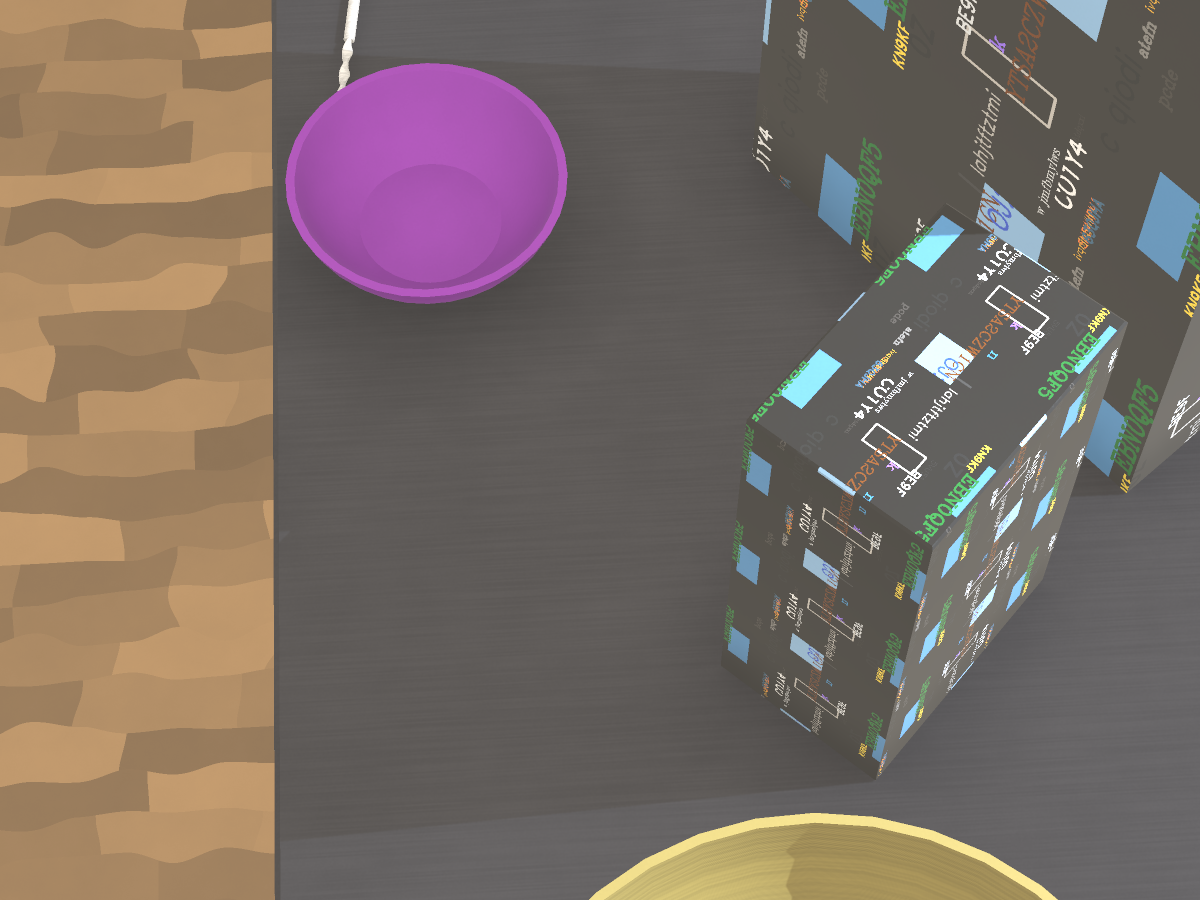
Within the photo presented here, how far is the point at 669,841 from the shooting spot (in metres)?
0.859

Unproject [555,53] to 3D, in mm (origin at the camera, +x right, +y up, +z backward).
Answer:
(-16, 145, -1005)

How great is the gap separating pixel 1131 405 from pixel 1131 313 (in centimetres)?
4.5

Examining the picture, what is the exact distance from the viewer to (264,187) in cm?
187.3

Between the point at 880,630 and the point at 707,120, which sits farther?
the point at 707,120

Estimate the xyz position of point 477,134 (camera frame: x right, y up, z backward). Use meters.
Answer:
(-0.043, 0.112, -0.972)

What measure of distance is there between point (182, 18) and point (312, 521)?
110.0cm

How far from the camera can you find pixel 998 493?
0.753 metres

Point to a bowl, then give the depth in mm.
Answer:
(426, 182), 972 mm

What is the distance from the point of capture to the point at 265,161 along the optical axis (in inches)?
74.15

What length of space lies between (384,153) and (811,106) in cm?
15.6

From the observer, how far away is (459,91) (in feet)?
3.169

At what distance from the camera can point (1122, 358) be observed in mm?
865

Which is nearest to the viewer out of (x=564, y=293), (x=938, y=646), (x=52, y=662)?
(x=938, y=646)

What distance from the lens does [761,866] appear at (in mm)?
799

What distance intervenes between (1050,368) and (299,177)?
30.6cm

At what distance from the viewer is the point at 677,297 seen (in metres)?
0.955

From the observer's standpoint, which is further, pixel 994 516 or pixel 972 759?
pixel 972 759
